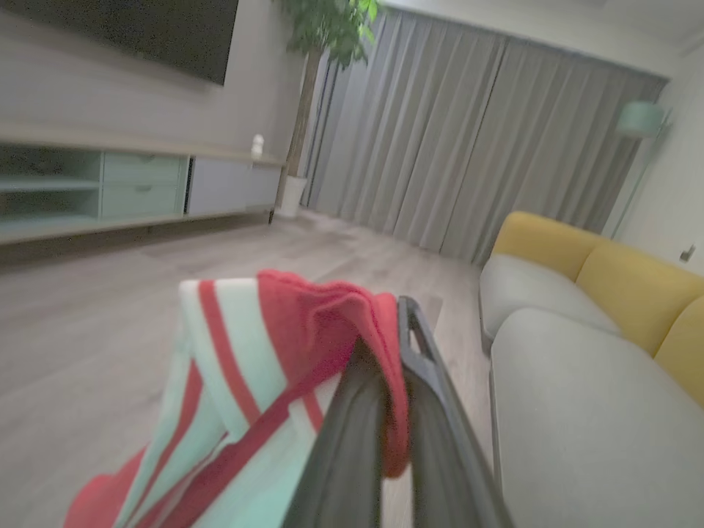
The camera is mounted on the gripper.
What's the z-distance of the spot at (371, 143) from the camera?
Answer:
145.3in.
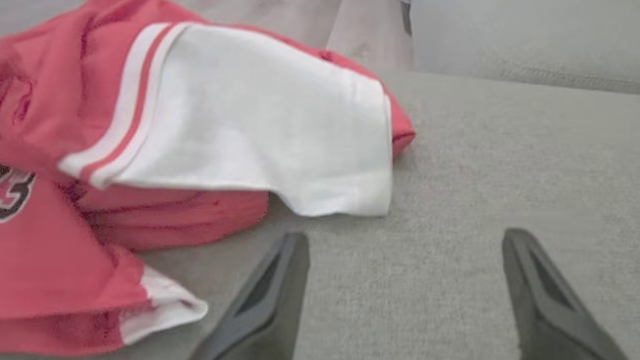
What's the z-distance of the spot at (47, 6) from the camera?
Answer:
69.2in.
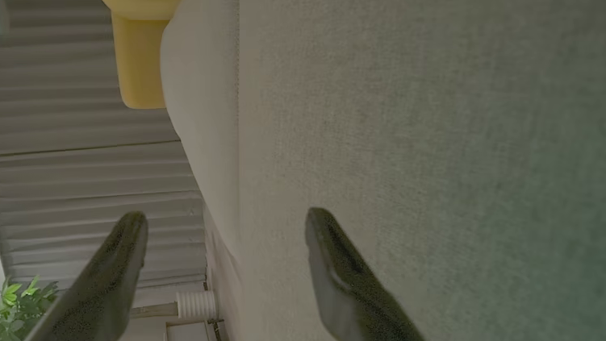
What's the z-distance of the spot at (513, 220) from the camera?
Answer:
4.6in.
